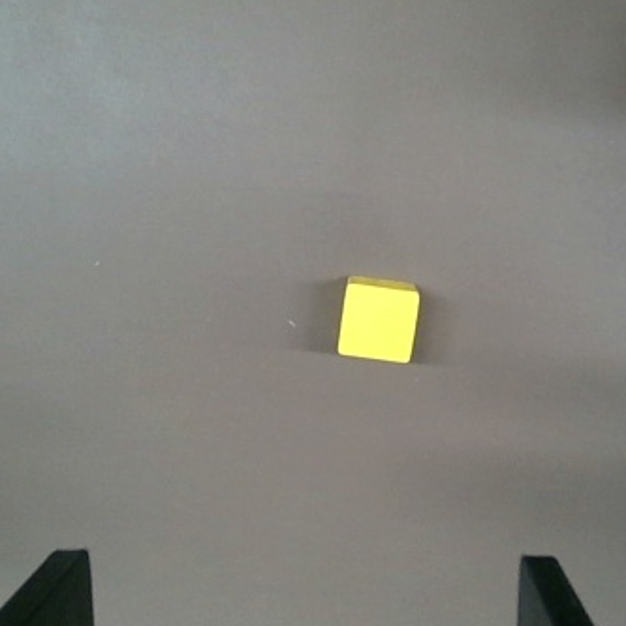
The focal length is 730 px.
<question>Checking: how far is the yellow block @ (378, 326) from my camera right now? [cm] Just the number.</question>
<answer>49.9</answer>
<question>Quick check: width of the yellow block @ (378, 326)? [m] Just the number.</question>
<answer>0.050</answer>
